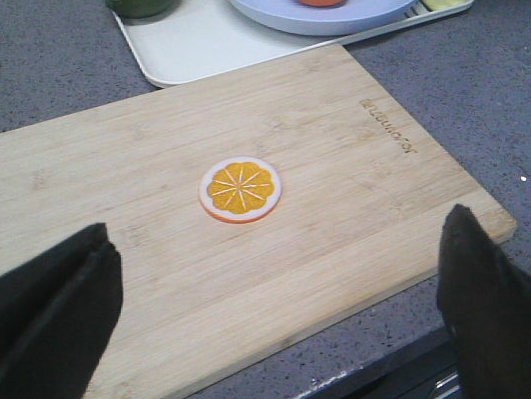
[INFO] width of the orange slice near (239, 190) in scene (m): 0.056
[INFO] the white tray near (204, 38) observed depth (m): 0.497
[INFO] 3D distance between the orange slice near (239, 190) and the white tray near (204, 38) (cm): 21.9
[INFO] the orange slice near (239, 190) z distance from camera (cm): 34.0
